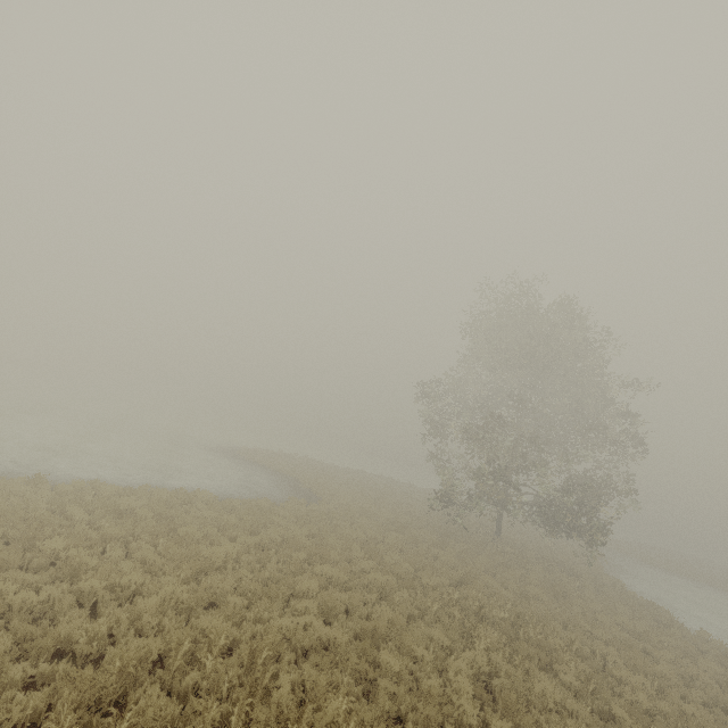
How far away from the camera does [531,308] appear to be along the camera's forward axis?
2384 cm

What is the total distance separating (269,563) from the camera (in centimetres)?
1187

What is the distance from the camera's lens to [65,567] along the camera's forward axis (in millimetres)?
8570

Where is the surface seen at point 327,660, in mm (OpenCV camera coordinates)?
(-766, 6140, 7543)

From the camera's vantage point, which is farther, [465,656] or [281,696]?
[465,656]

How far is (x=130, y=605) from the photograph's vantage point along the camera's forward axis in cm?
773

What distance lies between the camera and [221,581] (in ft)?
30.9

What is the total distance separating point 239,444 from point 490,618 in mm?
33452

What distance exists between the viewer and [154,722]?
551cm

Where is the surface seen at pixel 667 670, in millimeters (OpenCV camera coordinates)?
(9532, 9639, 11445)

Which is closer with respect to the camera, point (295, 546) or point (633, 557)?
point (295, 546)

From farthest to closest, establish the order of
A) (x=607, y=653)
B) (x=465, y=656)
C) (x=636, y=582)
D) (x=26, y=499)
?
(x=636, y=582) → (x=607, y=653) → (x=26, y=499) → (x=465, y=656)

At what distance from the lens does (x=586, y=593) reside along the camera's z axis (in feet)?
59.8

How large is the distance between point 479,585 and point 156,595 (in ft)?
37.9

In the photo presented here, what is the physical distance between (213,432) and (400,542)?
3488 cm

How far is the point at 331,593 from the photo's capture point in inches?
438

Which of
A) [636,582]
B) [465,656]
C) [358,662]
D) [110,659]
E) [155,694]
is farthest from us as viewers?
[636,582]

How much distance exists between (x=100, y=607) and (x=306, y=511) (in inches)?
463

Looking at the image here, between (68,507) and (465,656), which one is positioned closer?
(465,656)

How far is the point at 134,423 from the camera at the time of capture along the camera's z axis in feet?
113

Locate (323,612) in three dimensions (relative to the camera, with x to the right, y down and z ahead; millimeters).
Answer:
(-1105, 6801, 9961)

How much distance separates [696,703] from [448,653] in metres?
7.19

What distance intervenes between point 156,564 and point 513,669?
9429 mm
